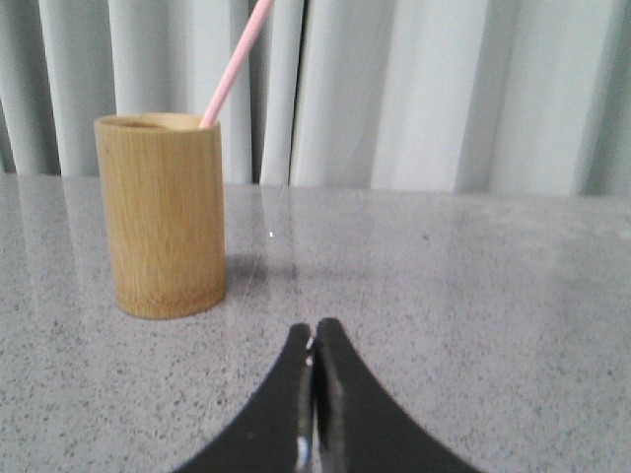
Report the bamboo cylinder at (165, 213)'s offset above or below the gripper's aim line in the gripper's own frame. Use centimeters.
Down 3.1 centimeters
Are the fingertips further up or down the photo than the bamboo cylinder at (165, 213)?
Down
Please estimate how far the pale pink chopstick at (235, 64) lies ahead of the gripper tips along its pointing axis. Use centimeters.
22.4 centimeters
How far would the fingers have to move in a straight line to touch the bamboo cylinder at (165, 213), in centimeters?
22.0 centimeters
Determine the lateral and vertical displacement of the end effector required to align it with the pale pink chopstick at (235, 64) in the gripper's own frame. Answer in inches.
Left 2.1 inches; up 2.3 inches
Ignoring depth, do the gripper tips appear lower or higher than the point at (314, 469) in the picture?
Higher
